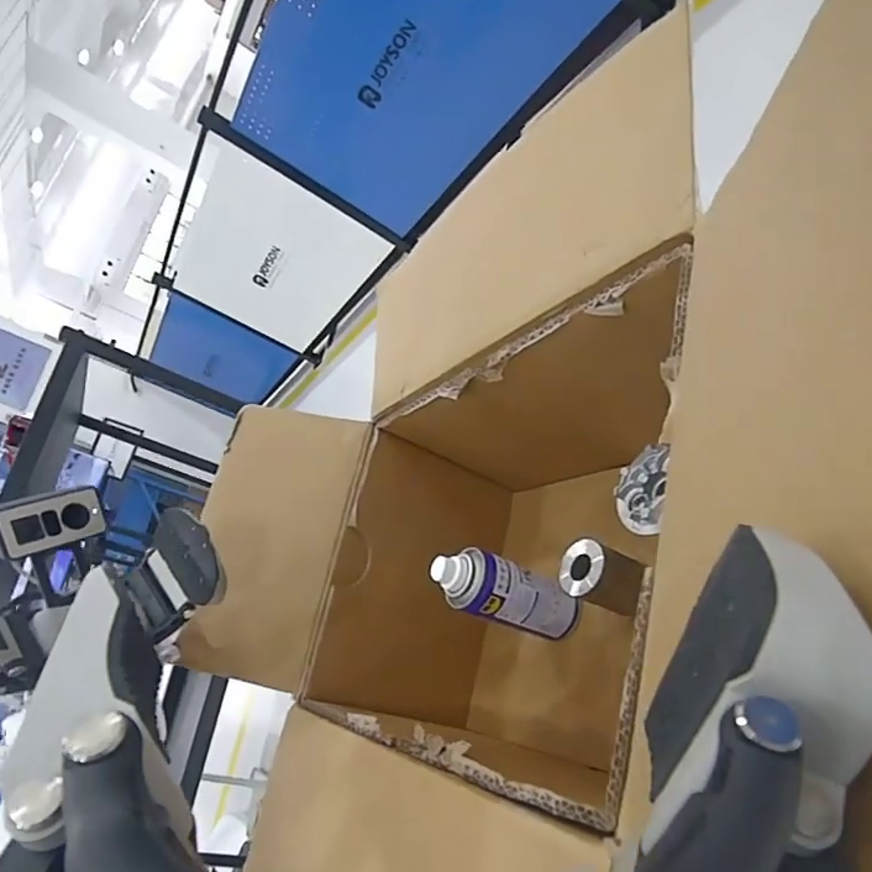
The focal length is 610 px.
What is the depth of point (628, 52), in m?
0.277
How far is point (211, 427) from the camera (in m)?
4.032
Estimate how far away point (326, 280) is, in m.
3.305
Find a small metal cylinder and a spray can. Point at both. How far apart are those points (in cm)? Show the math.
Small metal cylinder: at (594, 573), depth ≈ 36.7 cm
Spray can: at (479, 582), depth ≈ 39.4 cm
Difference in the image plane ≈ 6.9 cm
Depth difference = 39.4 − 36.7 = 2.7 cm
Total distance = √(difference in the image plane² + depth difference²) = √(6.9² + 2.7²) = 7.4 cm
